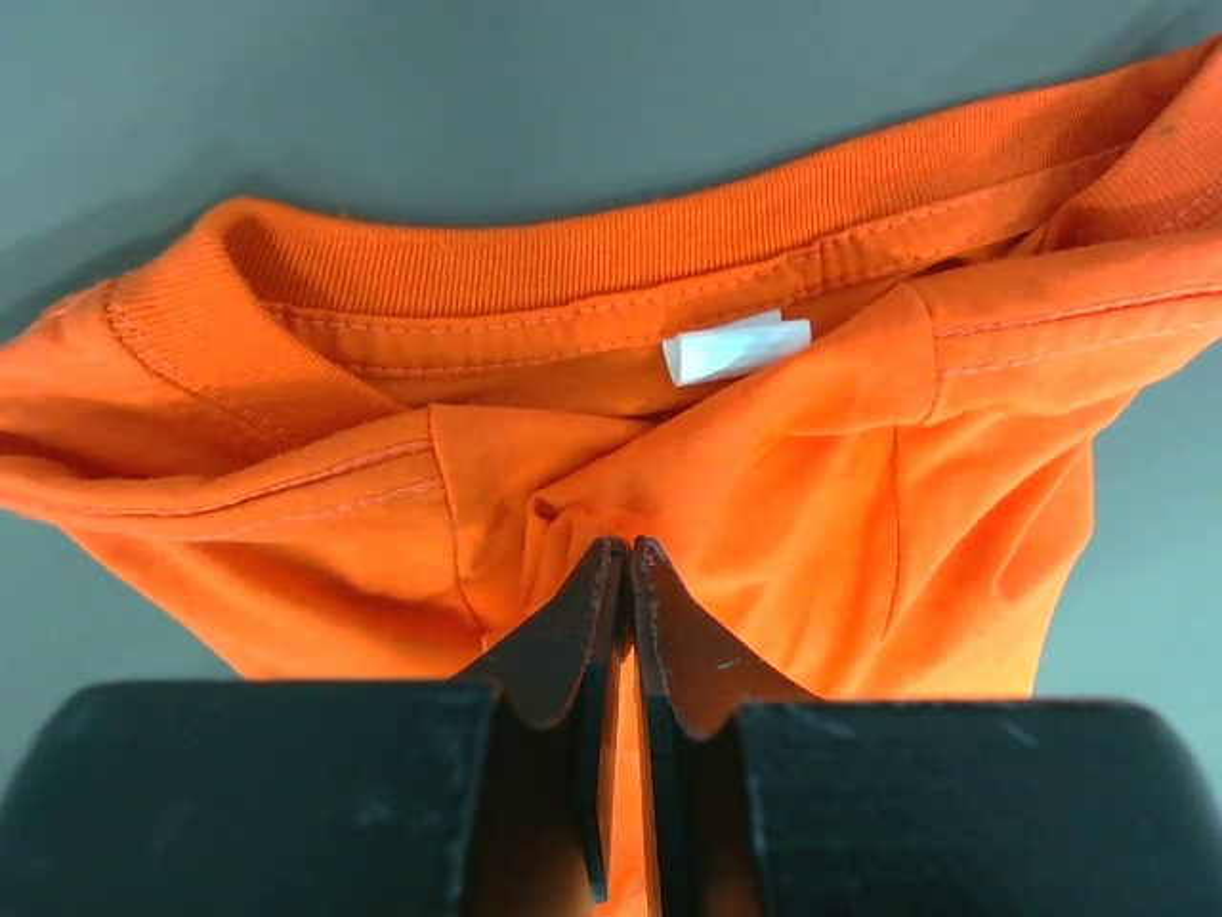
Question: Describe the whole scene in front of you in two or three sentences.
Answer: A bright orange garment with a ribbed neckline and a small white tag lies crumpled on a plain grey-green surface. My dark gripper fingers reach in from the bottom of the view, with their tips together over the fabric.

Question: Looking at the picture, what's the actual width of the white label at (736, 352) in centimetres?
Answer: 1.0 cm

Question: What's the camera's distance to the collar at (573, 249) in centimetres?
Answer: 13.1 cm

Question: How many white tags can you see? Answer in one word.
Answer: One

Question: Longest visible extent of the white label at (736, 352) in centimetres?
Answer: 2.8 cm

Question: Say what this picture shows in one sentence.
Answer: It shows my dark gripper over a crumpled orange garment, which looks like a T-shirt, on a plain grey-green surface.

